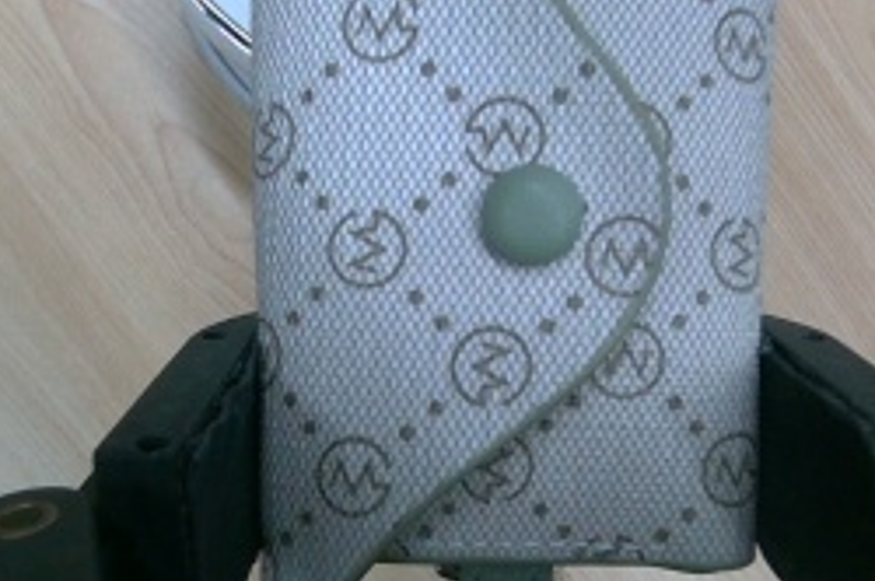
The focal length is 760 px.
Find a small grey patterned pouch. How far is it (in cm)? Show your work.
Location: (512, 225)
Endpoints: (260, 257), (757, 257)
Apparent span = 757 - 260 = 497 px
Actual span ≈ 5.4 cm
Depth = focal length × actual span / apparent span = 760 × 5.4 / 497 = 8.3 cm
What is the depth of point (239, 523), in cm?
7.9
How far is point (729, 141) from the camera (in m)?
0.080
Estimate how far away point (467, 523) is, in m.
0.083
